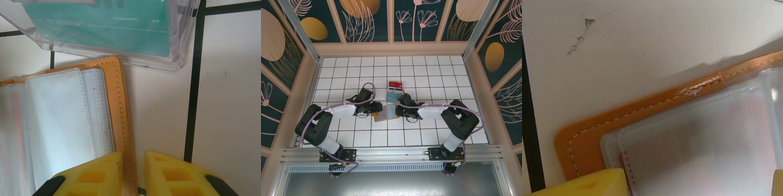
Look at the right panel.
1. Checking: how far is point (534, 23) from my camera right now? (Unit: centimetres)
9.1
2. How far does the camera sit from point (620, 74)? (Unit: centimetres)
10.2
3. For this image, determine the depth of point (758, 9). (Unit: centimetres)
11.5
